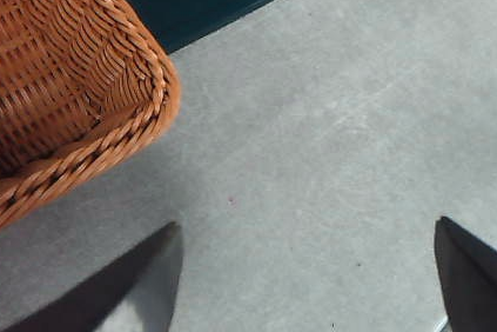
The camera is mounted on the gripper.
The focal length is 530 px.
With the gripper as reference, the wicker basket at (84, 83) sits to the left.
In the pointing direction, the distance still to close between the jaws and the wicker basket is 7.7 inches.
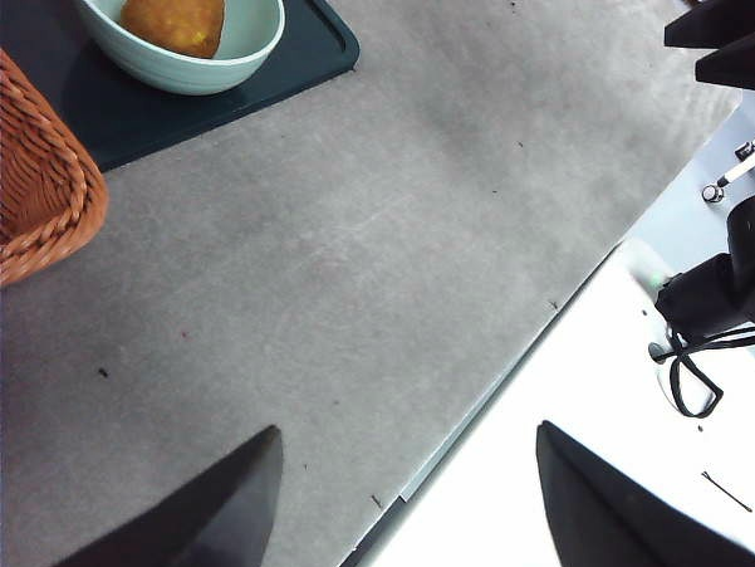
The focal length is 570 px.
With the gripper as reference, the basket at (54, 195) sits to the left.
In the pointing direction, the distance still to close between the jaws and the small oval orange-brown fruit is 10.5 inches.
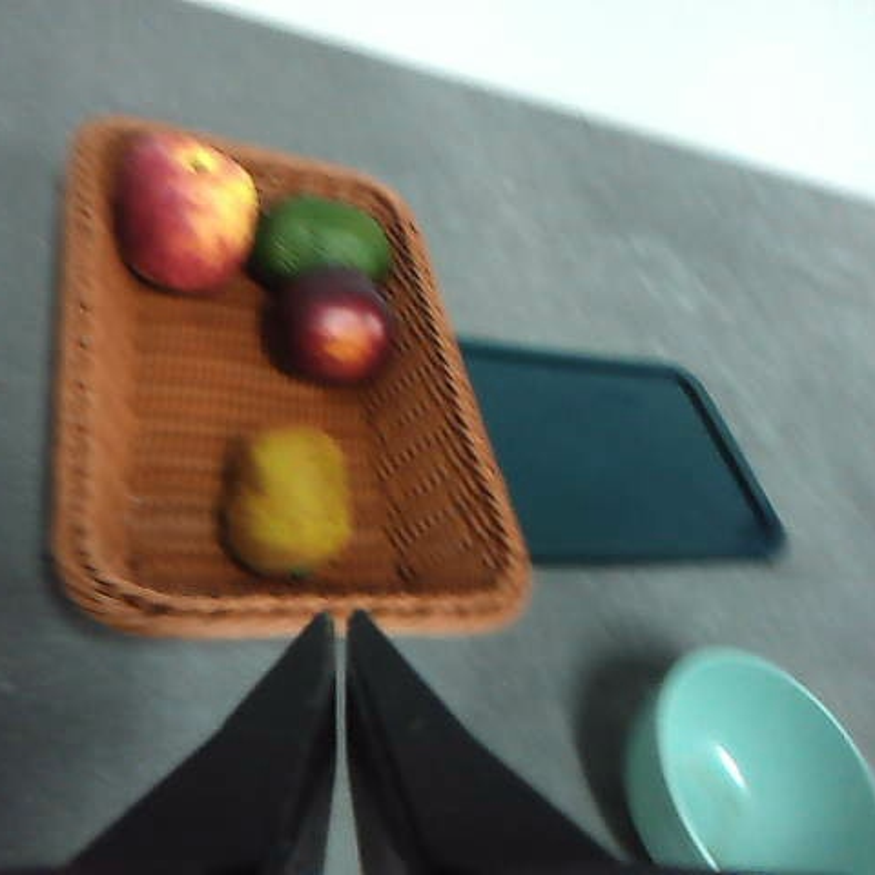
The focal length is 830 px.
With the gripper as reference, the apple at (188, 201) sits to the left.
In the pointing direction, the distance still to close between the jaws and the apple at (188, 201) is 12.2 inches.
